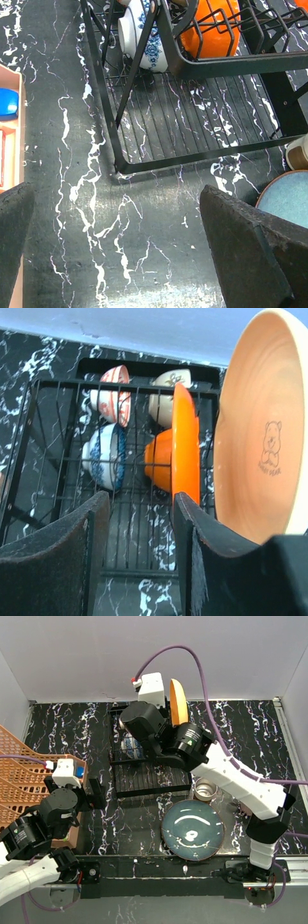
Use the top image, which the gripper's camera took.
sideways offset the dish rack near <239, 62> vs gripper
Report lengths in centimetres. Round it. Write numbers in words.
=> Right: eight centimetres
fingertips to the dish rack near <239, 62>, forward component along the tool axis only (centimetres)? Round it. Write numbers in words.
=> Nine centimetres
